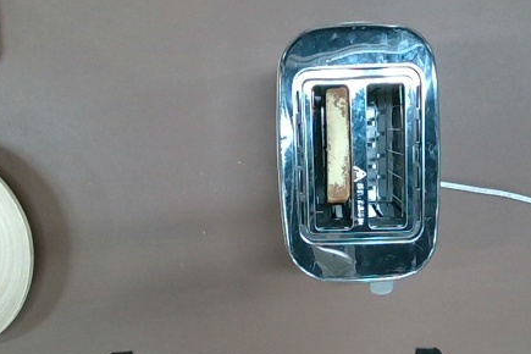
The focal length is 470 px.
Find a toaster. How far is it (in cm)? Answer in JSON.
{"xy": [358, 86], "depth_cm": 44.6}
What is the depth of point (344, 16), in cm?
61.4
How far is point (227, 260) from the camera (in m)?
0.659
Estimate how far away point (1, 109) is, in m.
0.645
